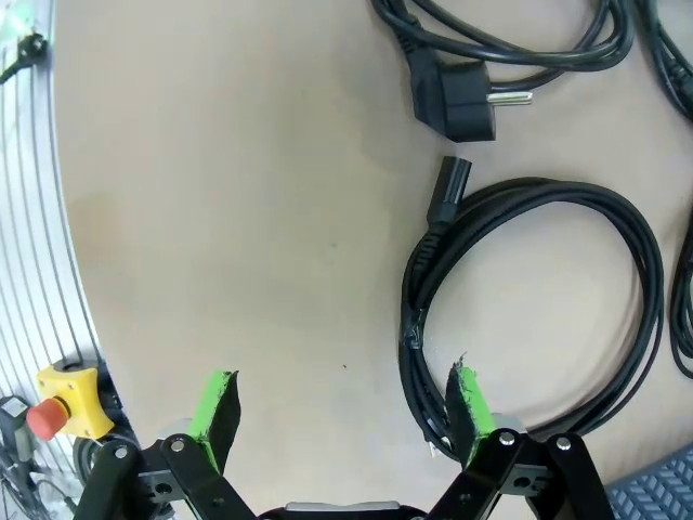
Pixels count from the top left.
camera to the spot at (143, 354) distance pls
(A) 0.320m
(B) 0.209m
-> B
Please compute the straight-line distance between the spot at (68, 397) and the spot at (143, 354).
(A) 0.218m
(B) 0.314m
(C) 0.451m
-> A
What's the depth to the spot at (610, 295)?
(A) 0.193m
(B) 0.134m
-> A
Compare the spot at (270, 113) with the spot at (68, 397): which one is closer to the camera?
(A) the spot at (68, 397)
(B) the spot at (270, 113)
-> B
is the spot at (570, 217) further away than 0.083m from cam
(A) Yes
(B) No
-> A
